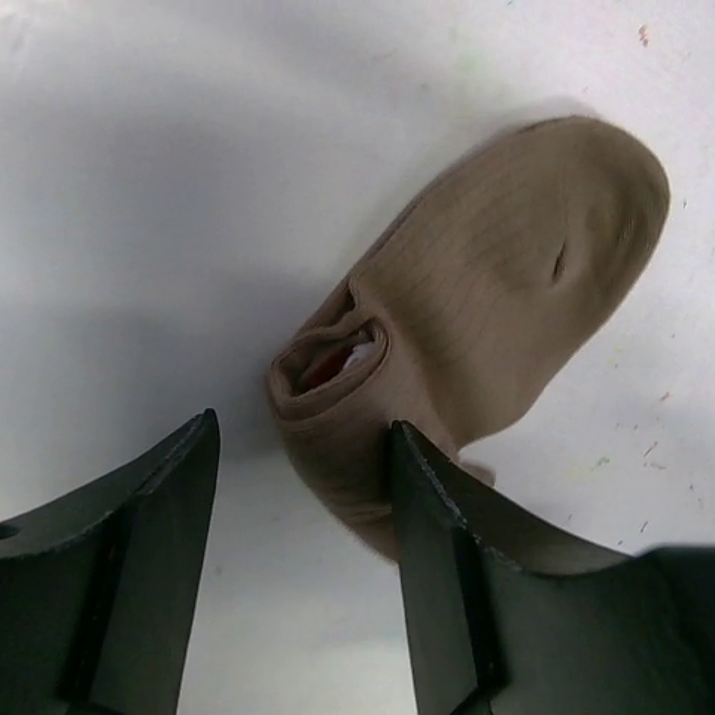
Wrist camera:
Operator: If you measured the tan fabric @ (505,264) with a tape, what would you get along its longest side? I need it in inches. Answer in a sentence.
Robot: Measured end to end, the tan fabric @ (505,264) is approximately 5.5 in.
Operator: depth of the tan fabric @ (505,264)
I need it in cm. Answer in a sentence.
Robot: The tan fabric @ (505,264) appears at a camera distance of 17.5 cm.
